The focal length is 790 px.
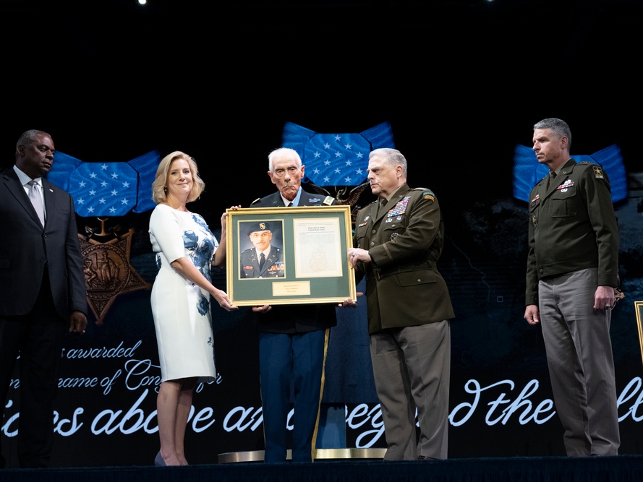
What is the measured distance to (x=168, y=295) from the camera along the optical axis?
3653 millimetres

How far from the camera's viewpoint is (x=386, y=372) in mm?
3514

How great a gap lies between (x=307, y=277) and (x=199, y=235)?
0.59m

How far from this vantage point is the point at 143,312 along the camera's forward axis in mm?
5519

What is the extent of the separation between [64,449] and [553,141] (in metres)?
3.71

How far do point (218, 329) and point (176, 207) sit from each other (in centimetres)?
182

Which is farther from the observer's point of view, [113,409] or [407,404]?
[113,409]

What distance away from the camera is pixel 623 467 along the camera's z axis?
2.82 meters

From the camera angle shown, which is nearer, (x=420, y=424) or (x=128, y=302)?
(x=420, y=424)

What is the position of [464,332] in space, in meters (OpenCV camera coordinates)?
(1.00, 0.64, 5.50)

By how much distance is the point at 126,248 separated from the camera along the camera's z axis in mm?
5598

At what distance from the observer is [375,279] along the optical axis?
362 centimetres

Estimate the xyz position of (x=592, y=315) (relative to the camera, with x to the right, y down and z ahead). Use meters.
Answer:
(1.22, 0.34, 3.56)

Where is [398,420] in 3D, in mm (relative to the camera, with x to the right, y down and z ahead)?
(335, 788, 3445)

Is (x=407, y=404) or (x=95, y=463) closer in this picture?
(x=407, y=404)

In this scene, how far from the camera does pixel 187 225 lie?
376cm

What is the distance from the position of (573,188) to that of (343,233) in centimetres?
110

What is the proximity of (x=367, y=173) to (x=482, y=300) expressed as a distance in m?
1.23

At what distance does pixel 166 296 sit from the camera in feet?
12.0

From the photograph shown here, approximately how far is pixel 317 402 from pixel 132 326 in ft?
7.90

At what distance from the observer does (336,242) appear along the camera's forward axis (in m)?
3.63
